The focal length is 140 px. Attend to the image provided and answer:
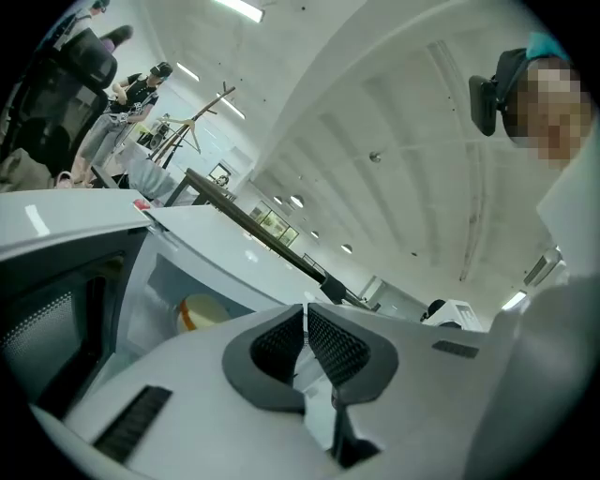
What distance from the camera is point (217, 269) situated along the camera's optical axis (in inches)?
5.39

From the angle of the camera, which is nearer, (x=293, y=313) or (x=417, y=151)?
(x=293, y=313)

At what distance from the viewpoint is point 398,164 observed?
85.34 inches

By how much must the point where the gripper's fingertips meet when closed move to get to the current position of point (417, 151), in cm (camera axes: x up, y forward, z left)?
(143.6, 158.8, -186.0)

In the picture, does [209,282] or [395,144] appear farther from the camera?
[395,144]

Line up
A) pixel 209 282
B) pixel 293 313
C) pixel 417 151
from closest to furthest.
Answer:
pixel 293 313 < pixel 209 282 < pixel 417 151

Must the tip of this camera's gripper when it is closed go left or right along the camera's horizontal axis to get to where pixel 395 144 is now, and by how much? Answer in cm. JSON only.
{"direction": "right", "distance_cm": 157.7}

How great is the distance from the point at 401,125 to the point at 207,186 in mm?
2583

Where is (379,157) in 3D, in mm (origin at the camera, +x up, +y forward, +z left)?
(1433, 2157, -1387)

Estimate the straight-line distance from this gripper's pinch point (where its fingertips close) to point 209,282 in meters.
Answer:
0.113

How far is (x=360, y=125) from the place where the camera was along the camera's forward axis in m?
2.032

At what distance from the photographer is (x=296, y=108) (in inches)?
49.42

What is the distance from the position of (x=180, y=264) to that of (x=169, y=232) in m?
0.036

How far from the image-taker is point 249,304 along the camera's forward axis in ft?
0.529

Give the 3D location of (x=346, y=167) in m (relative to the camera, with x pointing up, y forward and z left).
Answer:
(1.699, 3.166, -1.090)

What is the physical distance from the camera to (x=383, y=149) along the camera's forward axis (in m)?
2.133

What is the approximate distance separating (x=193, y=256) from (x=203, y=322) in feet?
0.637

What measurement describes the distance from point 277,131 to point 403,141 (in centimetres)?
201.4

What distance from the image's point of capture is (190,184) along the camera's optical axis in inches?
27.52

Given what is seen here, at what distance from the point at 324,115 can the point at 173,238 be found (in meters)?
3.426

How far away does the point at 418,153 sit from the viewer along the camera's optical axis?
171.3 centimetres

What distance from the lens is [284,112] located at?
140.3 cm

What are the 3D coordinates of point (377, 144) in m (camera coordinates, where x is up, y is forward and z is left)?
(1.689, 2.146, -1.384)

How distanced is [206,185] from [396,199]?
11.534 ft

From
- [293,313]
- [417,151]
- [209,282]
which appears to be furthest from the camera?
[417,151]
